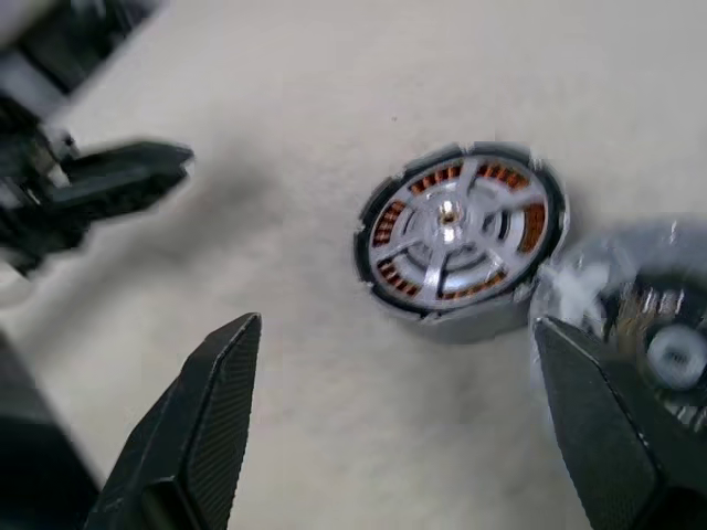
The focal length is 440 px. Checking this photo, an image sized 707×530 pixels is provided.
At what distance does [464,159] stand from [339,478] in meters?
0.137

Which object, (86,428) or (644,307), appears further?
(86,428)

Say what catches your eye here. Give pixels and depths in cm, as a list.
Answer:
- lid (652, 332): 12.5 cm

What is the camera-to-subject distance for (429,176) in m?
0.193

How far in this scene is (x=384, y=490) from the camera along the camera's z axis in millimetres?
150

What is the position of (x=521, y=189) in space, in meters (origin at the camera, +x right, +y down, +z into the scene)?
(0.066, -0.029, 0.169)

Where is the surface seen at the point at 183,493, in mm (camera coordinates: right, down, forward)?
(-24, 33, 63)

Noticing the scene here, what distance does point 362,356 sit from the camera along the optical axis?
185 mm

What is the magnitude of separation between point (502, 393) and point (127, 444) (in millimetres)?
122

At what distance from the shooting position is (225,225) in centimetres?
27.7

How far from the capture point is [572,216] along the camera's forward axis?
177 mm

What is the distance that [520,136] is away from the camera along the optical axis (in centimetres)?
21.5

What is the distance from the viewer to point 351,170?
10.19 inches

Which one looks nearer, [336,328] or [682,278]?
[682,278]

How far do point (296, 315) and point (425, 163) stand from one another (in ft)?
0.307

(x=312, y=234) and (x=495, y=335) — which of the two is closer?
(x=495, y=335)

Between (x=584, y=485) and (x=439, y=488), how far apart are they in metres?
0.072

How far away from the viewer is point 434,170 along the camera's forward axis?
0.193 metres
